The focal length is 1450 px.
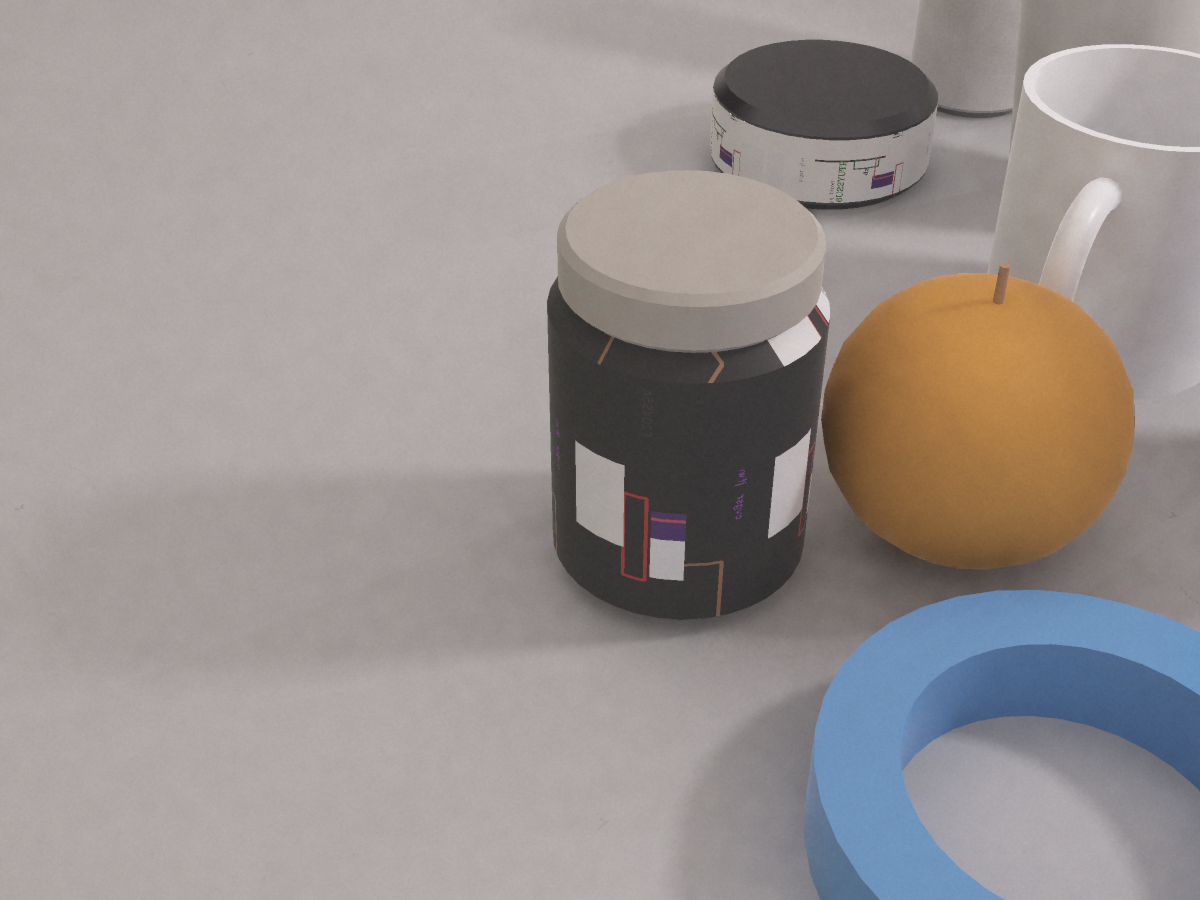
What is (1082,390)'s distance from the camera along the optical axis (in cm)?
34.2

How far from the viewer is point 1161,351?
0.435 metres

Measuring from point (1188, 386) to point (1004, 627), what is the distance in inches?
6.25

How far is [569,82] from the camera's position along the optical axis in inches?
24.91

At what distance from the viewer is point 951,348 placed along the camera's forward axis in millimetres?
345

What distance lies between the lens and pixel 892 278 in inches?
19.77

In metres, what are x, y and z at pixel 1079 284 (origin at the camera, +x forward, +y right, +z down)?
(0.428, 0.141, -0.049)

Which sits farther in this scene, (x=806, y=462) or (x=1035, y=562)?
(x=1035, y=562)

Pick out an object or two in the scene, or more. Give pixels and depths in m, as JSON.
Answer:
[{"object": "jar", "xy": [685, 390], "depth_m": 0.318}, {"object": "mug", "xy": [1116, 190], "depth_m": 0.402}]

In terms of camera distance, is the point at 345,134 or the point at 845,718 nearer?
the point at 845,718

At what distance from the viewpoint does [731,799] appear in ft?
1.063

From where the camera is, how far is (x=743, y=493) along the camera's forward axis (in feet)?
1.113

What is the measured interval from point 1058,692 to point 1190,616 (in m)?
0.057

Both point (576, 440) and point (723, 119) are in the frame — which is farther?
point (723, 119)

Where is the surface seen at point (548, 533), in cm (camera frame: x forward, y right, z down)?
(39.6, -1.4, 2.3)

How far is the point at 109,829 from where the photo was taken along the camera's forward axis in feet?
1.041

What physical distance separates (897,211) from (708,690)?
255 mm
